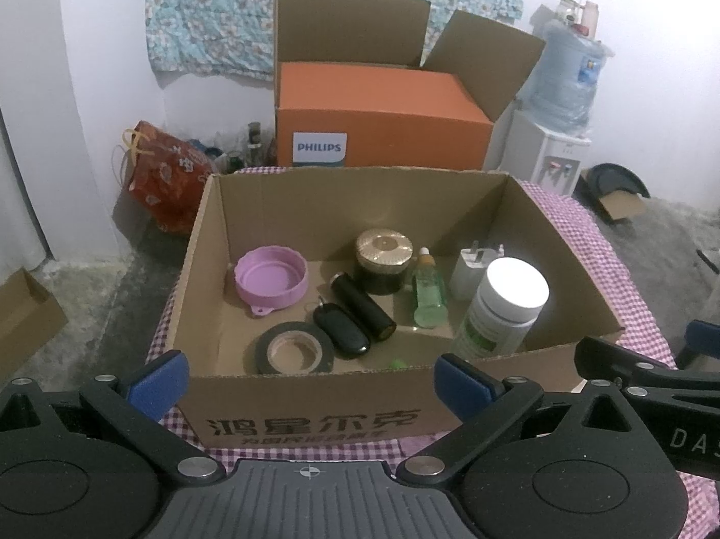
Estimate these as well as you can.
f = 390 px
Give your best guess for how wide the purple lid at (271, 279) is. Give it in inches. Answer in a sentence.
In reality, the purple lid at (271, 279) is 2.9 in wide.
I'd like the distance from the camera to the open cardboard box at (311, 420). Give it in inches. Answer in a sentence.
The camera sees the open cardboard box at (311, 420) at a depth of 9.2 in.
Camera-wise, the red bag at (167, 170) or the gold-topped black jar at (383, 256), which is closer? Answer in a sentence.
Between the red bag at (167, 170) and the gold-topped black jar at (383, 256), the lens is nearest to the gold-topped black jar.
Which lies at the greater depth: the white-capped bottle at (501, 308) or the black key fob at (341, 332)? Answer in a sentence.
As for the white-capped bottle at (501, 308) and the black key fob at (341, 332), the farther away is the black key fob.
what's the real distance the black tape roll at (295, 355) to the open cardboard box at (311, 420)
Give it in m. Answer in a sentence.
distance from the black tape roll at (295, 355) to the open cardboard box at (311, 420) is roughly 0.087 m
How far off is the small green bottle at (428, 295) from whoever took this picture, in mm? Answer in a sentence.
The distance between the lens and the small green bottle at (428, 295) is 337 mm.
